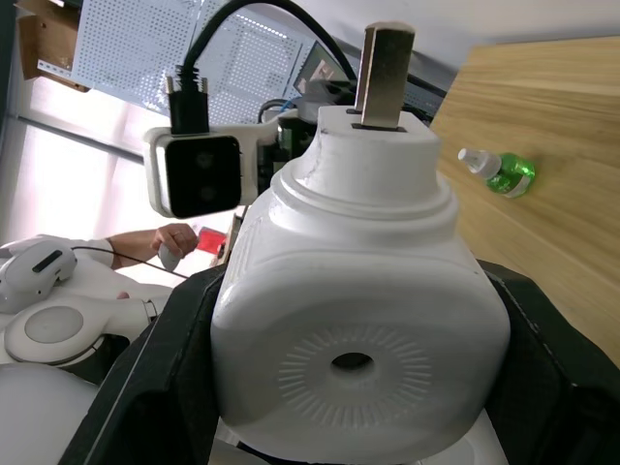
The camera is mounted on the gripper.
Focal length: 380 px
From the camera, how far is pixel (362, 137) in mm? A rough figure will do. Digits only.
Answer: 62
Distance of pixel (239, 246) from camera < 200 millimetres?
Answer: Yes
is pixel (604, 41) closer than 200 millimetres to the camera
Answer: No
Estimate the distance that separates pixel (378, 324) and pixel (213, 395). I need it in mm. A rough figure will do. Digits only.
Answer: 35
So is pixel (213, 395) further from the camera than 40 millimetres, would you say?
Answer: Yes
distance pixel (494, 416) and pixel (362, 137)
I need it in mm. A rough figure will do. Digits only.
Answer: 61
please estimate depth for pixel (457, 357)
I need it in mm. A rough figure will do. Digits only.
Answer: 68
